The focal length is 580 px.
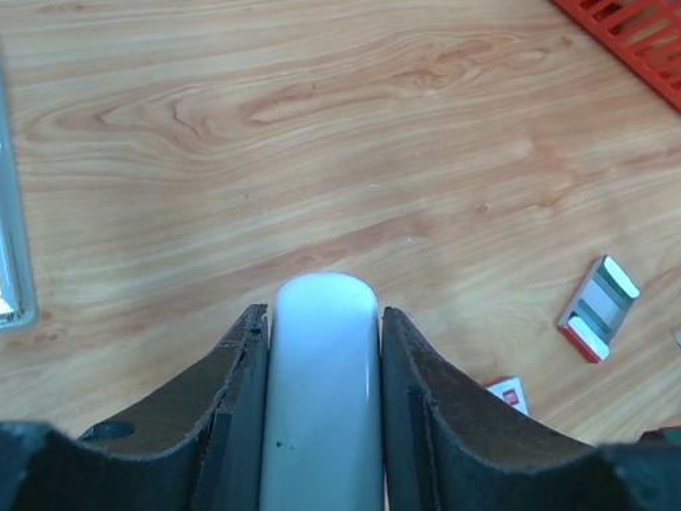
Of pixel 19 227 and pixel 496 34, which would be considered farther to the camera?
pixel 496 34

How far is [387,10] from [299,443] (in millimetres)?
356

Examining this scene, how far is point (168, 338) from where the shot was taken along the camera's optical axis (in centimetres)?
29.9

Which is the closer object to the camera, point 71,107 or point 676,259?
point 71,107

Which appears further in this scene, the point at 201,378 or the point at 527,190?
the point at 527,190

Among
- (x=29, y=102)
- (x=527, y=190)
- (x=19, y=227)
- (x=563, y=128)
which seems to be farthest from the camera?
(x=563, y=128)

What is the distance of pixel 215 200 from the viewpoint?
326 mm

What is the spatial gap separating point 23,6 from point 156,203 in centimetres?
13.0

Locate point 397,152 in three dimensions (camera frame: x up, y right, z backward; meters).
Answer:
(0.068, 0.038, -0.381)

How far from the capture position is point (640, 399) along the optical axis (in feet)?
1.357

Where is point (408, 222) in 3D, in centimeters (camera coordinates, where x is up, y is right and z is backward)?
(2.1, 4.3, -37.2)

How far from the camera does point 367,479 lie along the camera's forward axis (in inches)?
4.76

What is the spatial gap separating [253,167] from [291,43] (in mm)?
91

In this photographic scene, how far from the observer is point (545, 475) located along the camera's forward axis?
4.3 centimetres

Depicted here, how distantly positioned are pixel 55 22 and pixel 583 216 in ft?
1.224

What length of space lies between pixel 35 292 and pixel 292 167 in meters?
0.157

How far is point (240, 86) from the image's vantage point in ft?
1.140

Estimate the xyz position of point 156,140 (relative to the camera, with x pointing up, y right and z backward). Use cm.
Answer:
(6.4, -10.3, -32.0)

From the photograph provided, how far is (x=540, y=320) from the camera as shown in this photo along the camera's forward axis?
0.395m

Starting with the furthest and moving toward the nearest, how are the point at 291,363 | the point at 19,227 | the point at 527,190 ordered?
1. the point at 527,190
2. the point at 19,227
3. the point at 291,363

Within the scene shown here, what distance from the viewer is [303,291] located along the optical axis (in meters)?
0.135

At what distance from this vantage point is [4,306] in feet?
0.801

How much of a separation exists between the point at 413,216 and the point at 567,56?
212mm
